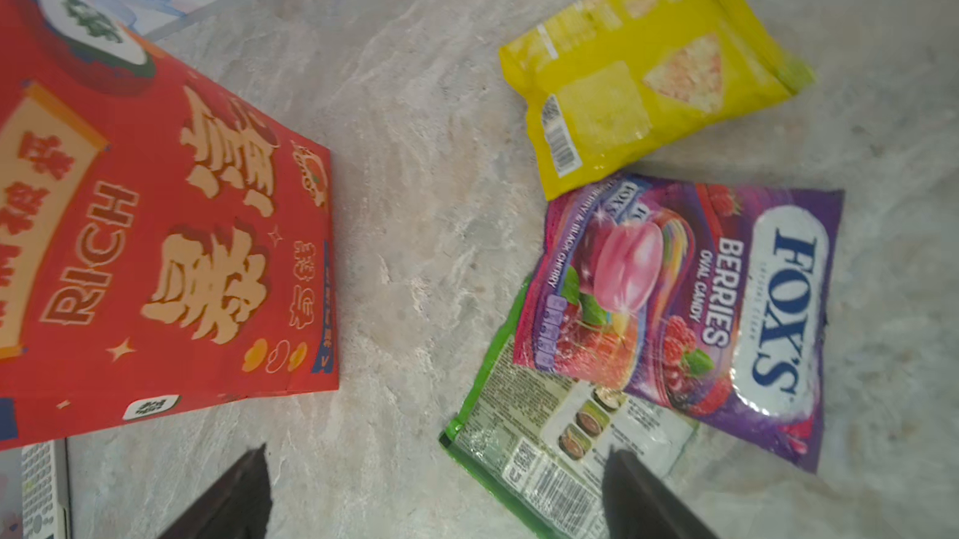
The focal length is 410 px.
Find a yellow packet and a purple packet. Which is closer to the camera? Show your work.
Yellow packet: pixel (646, 67), depth ≈ 24.7 cm
Purple packet: pixel (710, 302), depth ≈ 21.5 cm
Compare the depths: 21.5 < 24.7
Closer: purple packet
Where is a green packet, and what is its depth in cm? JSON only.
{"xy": [556, 457], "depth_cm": 25.6}
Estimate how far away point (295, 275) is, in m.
0.294
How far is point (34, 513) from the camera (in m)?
0.492
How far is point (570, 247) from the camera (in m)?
0.256
